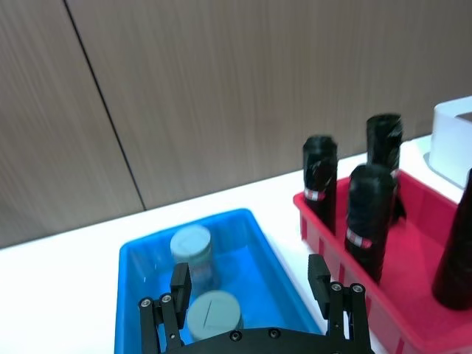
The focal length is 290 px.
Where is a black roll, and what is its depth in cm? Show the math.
Location: (320, 147)
Endpoints: (304, 185), (335, 185)
Size in the image = 335 − 304 = 31 px
Actual size ≈ 3.8 cm
Distance = focal length × actual size ÷ size in the image = 290 × 3.8 ÷ 31 = 35.5 cm
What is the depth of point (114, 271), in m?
0.422
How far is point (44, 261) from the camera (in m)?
0.456
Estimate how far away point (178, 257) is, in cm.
32.1
